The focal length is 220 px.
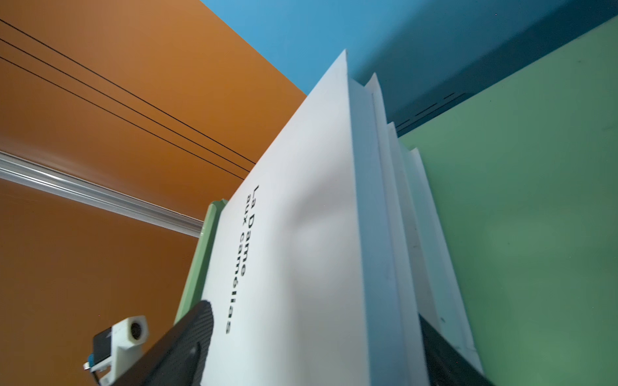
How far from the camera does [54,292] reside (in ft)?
1.630

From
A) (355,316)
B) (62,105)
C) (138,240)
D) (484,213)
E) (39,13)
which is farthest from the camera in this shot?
(138,240)

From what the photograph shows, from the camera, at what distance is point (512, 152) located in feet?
0.491

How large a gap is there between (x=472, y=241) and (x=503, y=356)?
0.057 meters

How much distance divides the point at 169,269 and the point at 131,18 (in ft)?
2.033

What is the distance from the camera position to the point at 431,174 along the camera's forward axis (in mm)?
183

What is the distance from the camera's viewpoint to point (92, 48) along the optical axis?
294 millimetres

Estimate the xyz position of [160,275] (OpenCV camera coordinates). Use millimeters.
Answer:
(-441, 230, 646)

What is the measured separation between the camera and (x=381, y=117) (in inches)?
4.69

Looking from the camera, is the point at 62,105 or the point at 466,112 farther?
the point at 62,105

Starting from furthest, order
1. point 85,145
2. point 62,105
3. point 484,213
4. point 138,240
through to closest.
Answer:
point 138,240
point 85,145
point 62,105
point 484,213

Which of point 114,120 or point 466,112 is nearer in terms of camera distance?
point 466,112

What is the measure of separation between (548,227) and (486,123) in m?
0.078

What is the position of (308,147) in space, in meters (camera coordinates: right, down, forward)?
(-0.001, -0.027, 0.138)

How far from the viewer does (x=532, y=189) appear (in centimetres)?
13.6

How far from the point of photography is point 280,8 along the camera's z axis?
254mm

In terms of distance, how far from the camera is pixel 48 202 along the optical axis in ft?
1.750

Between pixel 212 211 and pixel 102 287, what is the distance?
1.624 feet

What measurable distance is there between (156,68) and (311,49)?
233 mm

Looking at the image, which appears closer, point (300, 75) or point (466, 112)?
point (466, 112)

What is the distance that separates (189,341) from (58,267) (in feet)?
2.369

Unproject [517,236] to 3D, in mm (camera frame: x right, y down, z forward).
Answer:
(121, 23, 134)

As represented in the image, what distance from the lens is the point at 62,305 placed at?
0.498m
